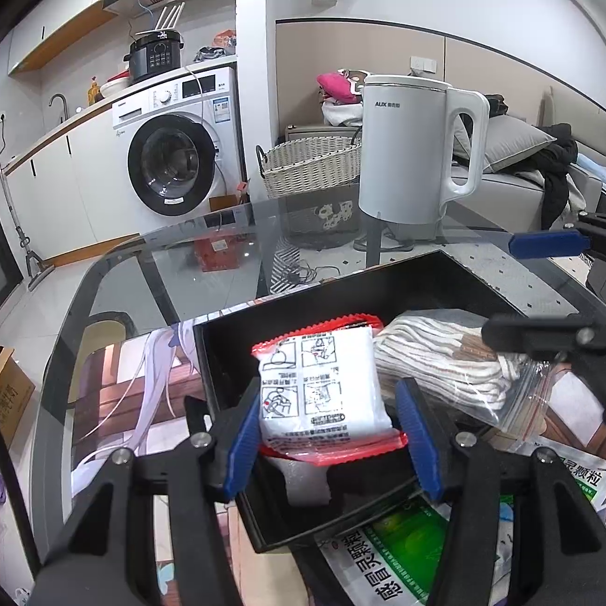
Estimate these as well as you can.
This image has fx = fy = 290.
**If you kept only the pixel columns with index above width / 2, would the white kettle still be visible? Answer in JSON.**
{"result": "yes"}

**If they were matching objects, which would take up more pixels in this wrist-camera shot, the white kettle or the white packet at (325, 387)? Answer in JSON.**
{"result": "the white packet"}

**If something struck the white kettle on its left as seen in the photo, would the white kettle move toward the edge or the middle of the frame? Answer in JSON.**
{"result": "the edge"}

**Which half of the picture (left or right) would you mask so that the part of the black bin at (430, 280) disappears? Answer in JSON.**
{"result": "right"}

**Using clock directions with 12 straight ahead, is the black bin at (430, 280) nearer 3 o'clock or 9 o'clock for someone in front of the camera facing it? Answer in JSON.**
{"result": "9 o'clock"}

